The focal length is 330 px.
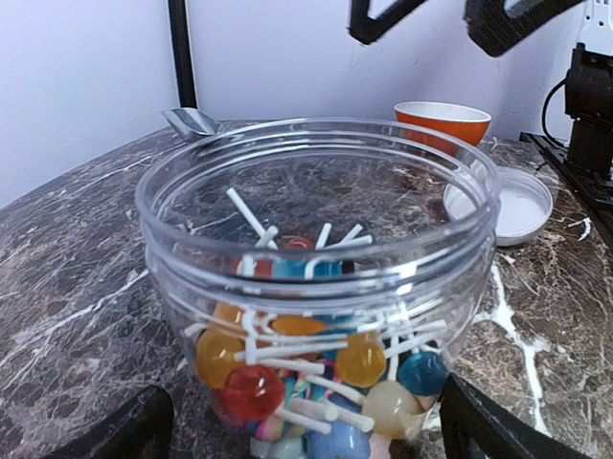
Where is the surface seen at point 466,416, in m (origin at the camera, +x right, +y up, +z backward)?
(0.046, -0.051, -0.072)

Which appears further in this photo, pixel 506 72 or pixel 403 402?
pixel 506 72

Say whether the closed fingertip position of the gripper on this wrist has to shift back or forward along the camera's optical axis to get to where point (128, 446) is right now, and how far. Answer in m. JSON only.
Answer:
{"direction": "back", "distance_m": 0.028}

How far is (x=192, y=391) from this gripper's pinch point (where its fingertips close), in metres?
0.062

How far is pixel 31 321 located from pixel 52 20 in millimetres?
525

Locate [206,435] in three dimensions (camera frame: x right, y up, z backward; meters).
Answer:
(-0.036, -0.080, -0.108)

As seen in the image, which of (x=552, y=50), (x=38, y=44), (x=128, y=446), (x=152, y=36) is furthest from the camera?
(x=152, y=36)

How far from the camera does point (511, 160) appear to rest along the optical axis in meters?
0.353

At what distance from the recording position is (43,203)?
13.42 inches

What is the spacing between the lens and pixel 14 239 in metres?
0.259

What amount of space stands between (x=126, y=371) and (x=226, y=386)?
0.089 m

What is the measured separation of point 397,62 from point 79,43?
1.899 feet

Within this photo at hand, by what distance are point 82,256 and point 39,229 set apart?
0.116 metres

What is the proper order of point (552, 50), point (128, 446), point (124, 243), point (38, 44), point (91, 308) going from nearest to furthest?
point (128, 446) < point (91, 308) < point (124, 243) < point (38, 44) < point (552, 50)

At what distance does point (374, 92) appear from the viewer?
22.31 inches

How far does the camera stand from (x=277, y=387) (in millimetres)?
78

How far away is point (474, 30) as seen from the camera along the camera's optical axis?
0.255 ft

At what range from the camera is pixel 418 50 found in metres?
0.494

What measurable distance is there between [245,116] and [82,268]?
22.61 inches

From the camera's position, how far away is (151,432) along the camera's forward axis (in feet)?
0.255

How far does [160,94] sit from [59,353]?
659 mm

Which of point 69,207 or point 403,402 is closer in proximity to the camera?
point 403,402

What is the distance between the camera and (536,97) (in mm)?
439

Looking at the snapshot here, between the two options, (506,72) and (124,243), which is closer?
(124,243)

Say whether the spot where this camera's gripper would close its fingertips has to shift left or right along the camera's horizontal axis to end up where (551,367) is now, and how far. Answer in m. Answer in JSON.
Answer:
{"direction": "right", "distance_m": 0.117}

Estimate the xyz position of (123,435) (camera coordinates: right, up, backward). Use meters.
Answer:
(-0.044, -0.051, -0.063)

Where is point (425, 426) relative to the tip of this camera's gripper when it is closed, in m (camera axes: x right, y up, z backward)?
(0.046, -0.021, -0.012)
